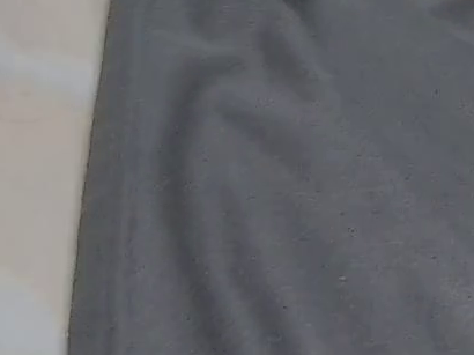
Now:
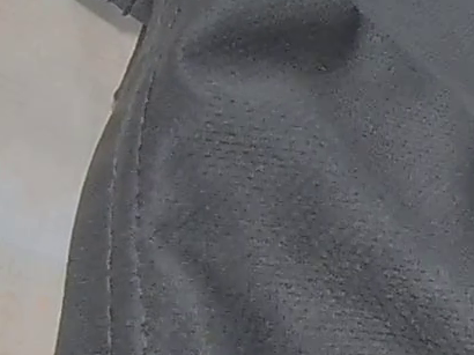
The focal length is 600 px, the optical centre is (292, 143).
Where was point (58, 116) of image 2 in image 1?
[67, 215]
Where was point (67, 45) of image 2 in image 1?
[63, 141]
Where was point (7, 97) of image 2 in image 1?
[17, 201]
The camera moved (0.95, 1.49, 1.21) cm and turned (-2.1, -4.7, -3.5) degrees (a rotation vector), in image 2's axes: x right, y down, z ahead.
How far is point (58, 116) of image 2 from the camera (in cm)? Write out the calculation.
Match in image 1: (67, 215)
Lens distortion: too large to triangulate
Depth by eye ≈ 12.8 cm
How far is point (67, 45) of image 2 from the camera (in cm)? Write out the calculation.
Match in image 1: (63, 141)
Lens distortion: too large to triangulate
Depth by eye ≈ 14.2 cm
